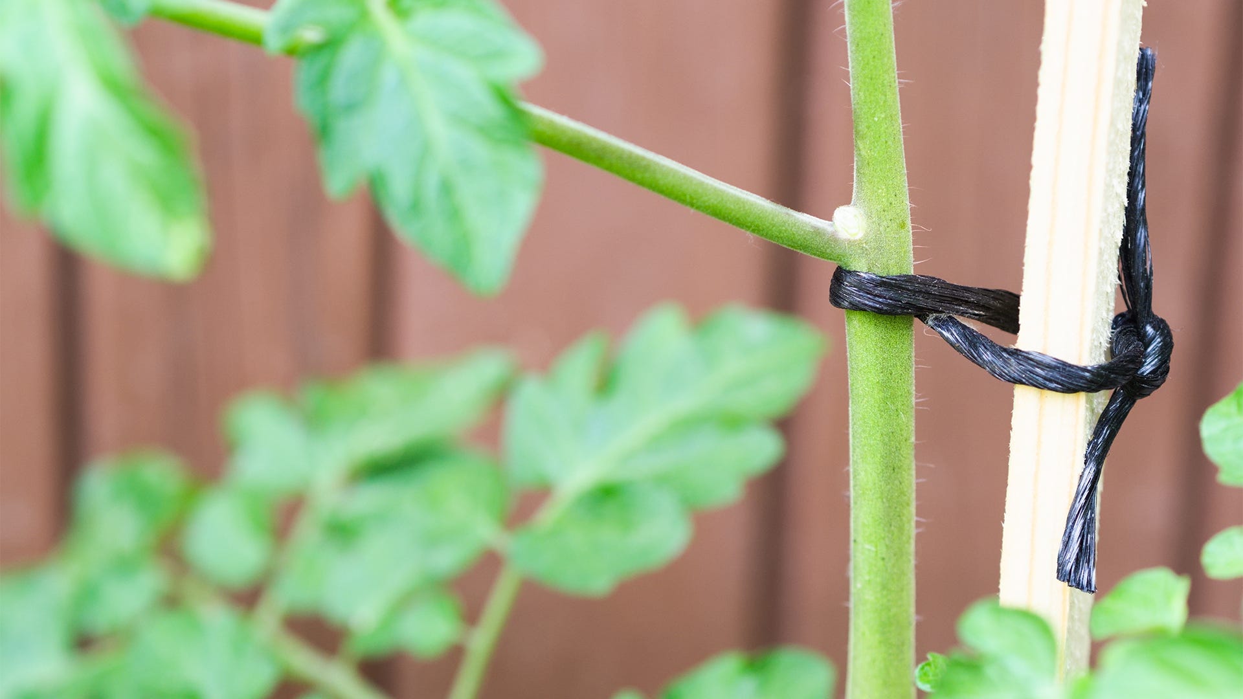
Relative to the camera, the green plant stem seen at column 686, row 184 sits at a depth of 7.9 in.
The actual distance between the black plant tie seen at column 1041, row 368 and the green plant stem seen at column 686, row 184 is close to 2.2 in.
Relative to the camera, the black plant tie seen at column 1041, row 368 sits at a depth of 7.7 in.
